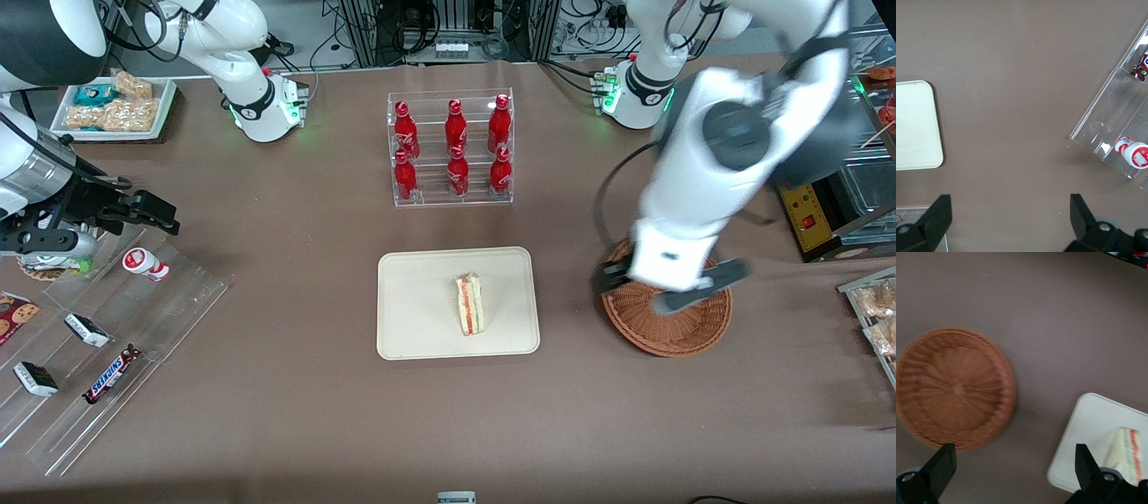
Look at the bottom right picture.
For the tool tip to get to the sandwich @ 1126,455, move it 0.24 metres to the right, 0.18 metres down and 0.29 metres forward.
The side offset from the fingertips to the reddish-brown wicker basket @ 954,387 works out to 0.18 metres to the left.
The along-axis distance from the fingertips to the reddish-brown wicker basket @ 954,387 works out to 0.35 metres.
